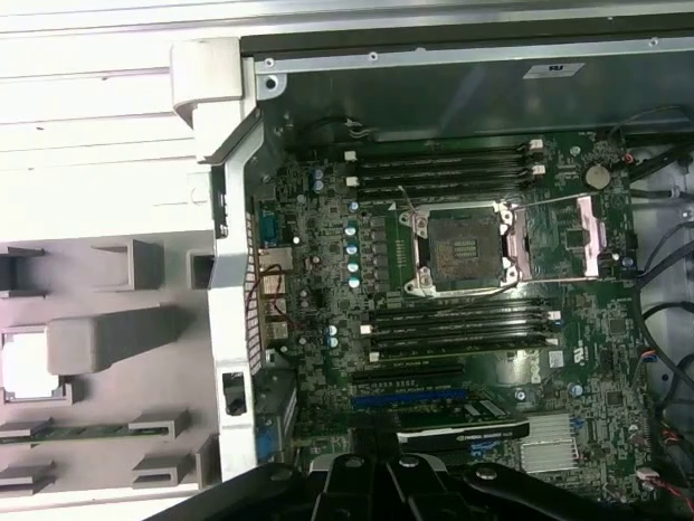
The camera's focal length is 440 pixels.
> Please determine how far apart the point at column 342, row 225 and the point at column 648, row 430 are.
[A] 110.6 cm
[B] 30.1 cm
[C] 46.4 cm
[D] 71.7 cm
B
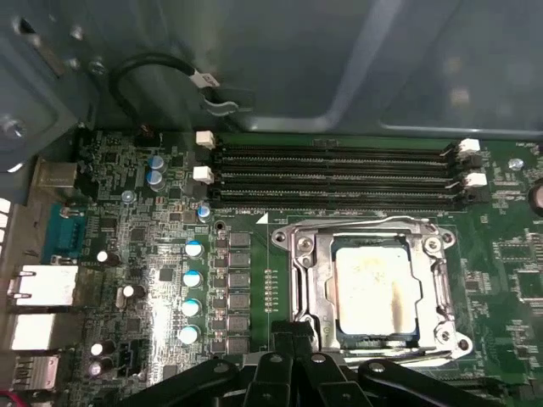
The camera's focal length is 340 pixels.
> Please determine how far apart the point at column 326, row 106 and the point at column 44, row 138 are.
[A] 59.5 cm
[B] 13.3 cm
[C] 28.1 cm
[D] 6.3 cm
B
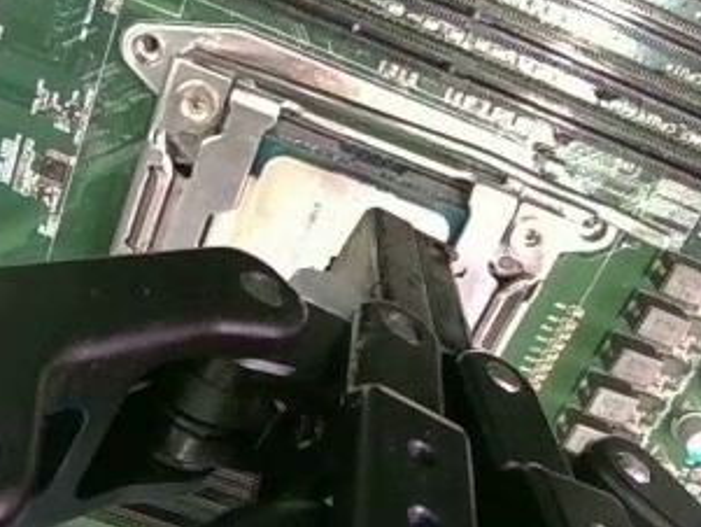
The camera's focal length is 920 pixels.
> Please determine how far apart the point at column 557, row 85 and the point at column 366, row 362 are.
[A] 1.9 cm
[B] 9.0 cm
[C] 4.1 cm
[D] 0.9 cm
B
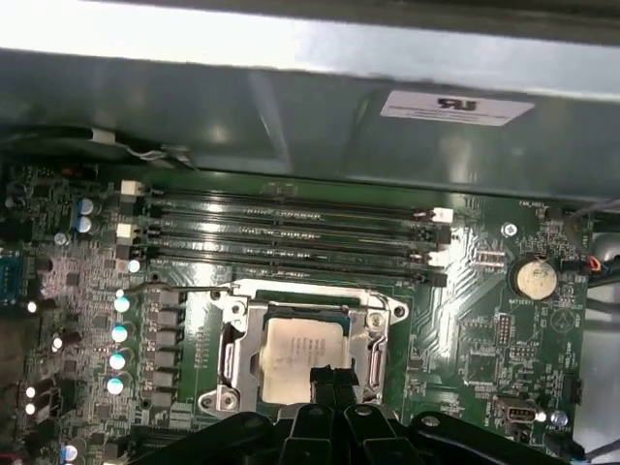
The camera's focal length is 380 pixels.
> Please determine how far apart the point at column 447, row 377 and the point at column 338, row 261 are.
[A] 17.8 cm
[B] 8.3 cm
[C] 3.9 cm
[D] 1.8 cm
B
